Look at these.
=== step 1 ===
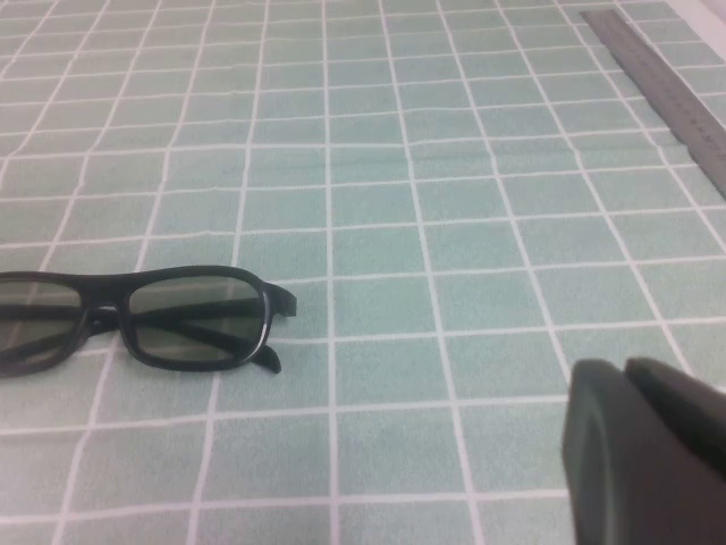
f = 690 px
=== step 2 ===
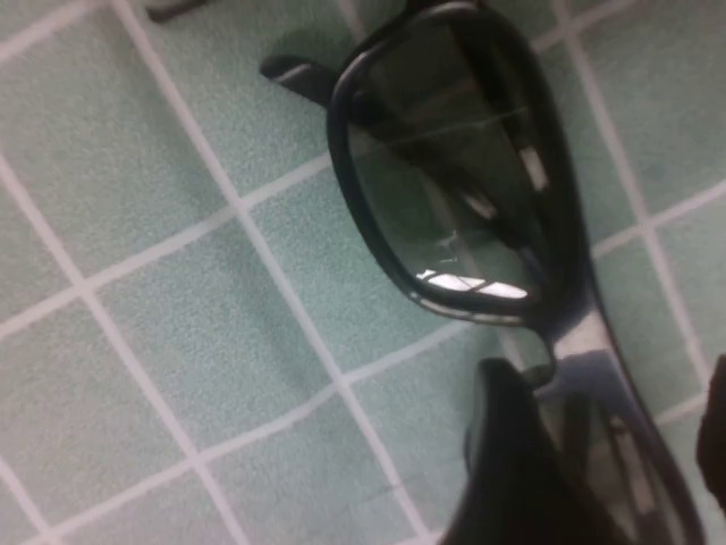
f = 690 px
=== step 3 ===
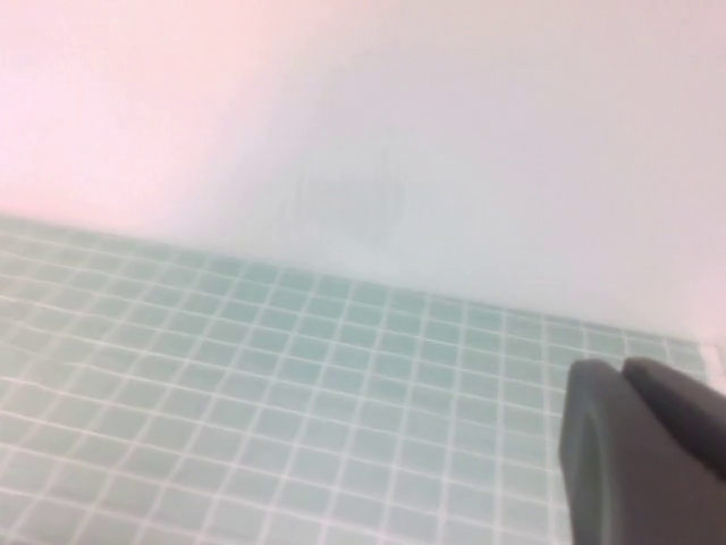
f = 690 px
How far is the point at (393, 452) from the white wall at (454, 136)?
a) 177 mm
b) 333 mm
b
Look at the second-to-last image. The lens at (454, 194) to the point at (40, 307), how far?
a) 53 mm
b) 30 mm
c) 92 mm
c
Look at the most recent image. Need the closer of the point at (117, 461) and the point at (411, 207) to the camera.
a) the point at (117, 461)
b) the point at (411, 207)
a
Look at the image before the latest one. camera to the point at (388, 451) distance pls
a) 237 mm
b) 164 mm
b
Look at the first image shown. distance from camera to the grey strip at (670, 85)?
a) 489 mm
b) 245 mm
a
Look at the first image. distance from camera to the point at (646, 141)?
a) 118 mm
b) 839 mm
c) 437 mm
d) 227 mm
c
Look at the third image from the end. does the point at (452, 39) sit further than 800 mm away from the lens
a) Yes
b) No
b
